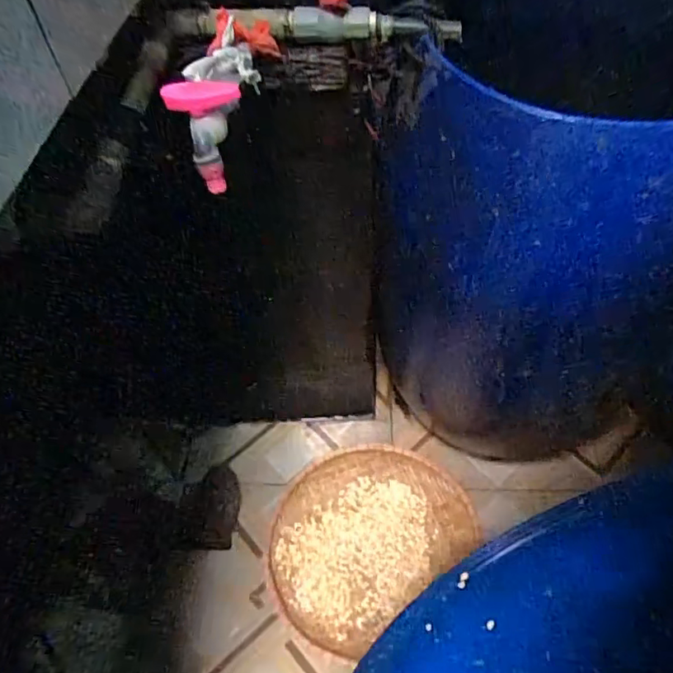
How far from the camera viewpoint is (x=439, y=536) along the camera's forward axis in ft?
3.10

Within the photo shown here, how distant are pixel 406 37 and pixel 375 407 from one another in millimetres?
717

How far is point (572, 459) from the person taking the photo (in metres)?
1.05

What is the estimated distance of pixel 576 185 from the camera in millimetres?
495

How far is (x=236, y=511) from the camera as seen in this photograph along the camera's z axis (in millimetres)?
1042

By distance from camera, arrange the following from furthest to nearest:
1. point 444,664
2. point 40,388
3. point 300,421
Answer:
point 300,421 → point 40,388 → point 444,664

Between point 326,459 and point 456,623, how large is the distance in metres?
0.41

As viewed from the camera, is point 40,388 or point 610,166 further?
point 40,388

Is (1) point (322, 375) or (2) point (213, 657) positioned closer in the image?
(2) point (213, 657)

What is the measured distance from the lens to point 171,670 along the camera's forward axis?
86.9 centimetres

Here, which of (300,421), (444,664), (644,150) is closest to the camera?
(644,150)

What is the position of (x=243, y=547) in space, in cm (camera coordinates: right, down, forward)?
(-16.9, 38.6, 101.1)

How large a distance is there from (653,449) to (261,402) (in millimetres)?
765

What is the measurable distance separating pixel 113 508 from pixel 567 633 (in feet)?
2.54

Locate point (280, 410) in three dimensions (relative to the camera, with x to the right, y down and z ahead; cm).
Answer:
(-11.4, 15.1, 112.8)

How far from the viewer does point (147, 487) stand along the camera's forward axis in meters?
1.05

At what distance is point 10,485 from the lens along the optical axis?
97.2 centimetres

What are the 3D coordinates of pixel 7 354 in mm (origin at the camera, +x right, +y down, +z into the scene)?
(-531, 29, 917)

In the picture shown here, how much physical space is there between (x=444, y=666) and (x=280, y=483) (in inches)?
18.39

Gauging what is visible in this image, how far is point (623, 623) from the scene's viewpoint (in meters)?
0.71

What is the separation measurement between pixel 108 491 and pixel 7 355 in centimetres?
29.9

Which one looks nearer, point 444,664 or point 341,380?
point 444,664

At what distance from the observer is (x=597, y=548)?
28.45 inches
